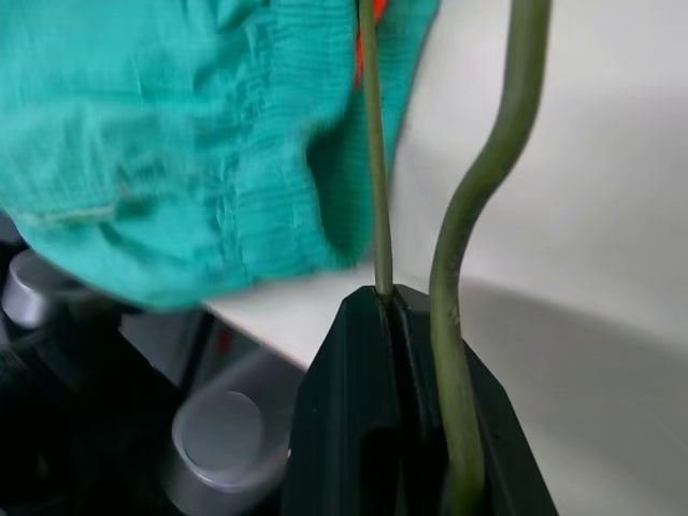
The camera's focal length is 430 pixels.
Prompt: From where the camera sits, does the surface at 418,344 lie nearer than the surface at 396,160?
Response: yes

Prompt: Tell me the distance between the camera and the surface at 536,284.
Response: The estimated depth of the surface at 536,284 from the camera is 115 mm.

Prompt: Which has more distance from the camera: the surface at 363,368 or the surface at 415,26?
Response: When the surface at 415,26 and the surface at 363,368 are compared by camera distance, the farther is the surface at 415,26.

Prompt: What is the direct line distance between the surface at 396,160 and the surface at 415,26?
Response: The real-world distance between the surface at 396,160 and the surface at 415,26 is approximately 37 mm.

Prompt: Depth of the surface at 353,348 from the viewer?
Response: By my estimate, the surface at 353,348 is 67 mm from the camera.

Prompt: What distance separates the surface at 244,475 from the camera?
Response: By my estimate, the surface at 244,475 is 284 mm from the camera.

